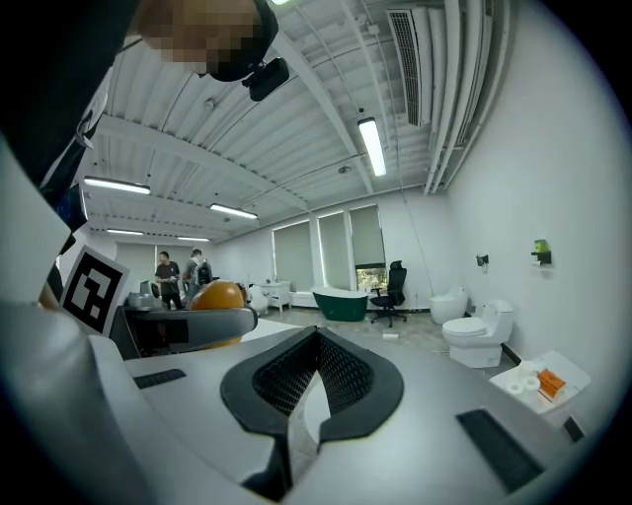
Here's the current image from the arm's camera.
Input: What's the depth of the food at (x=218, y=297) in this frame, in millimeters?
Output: 134 millimeters from the camera.
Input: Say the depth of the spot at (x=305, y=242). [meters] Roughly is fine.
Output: 4.09 meters.
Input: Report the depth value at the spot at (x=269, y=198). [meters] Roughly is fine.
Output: Around 3.28 meters.
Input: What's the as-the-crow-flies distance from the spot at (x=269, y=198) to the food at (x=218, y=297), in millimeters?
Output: That's roughly 3559 millimeters.
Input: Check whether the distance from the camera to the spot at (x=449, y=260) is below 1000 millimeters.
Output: no
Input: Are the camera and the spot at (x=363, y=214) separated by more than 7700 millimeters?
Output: no
